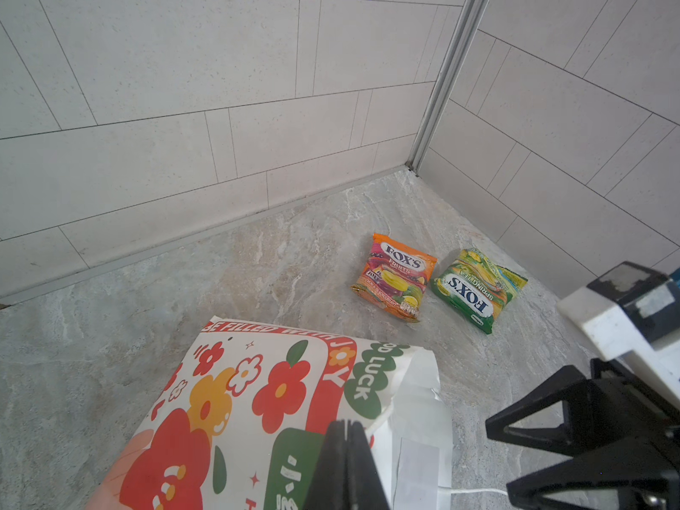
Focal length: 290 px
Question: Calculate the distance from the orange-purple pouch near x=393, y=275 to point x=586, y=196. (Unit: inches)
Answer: 16.5in

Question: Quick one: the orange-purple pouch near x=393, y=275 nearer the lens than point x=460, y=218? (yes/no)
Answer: Yes

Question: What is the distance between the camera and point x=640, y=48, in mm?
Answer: 462mm

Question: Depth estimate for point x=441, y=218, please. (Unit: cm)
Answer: 70.2cm

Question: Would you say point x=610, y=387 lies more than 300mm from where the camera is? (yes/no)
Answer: No

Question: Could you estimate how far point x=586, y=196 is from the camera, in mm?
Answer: 569mm

